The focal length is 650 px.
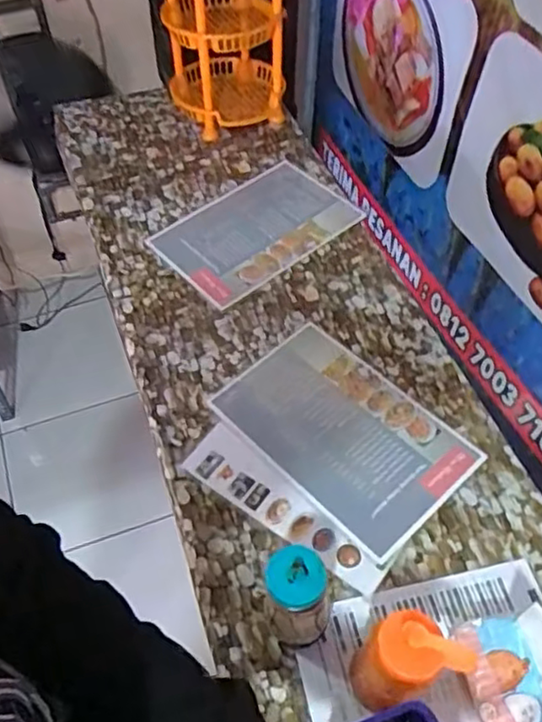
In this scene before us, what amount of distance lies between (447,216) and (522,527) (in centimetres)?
94.6

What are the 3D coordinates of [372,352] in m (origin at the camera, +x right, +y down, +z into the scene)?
(0.151, -0.012, 0.980)

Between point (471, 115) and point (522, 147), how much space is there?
0.183 m

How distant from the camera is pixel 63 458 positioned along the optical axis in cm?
180.9

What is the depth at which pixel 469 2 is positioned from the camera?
4.229 feet

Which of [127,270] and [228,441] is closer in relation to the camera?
[228,441]

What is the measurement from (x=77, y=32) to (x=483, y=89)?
3.142 feet

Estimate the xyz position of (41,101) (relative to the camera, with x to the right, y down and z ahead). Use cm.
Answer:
(-61.3, -69.1, 173.1)

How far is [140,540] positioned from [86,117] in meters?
1.006

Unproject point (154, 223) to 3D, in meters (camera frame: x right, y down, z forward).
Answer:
(-0.208, -0.244, 1.154)

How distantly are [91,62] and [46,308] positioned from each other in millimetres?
750

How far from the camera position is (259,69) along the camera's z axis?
1371 mm

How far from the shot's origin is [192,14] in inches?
49.53

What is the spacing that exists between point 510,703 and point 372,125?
145.0 cm

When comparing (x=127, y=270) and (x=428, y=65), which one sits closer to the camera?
(x=127, y=270)

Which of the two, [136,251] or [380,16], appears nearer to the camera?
[136,251]

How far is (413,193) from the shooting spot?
1.639 metres

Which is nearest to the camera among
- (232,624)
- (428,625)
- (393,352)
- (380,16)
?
(428,625)

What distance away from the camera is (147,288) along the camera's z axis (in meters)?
1.063

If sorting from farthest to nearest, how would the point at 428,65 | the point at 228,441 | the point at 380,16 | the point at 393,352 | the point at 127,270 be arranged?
the point at 380,16
the point at 428,65
the point at 127,270
the point at 393,352
the point at 228,441

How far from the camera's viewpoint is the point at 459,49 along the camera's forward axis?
4.437 ft

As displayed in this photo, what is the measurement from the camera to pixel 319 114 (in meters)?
2.007

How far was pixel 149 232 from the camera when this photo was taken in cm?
114.1
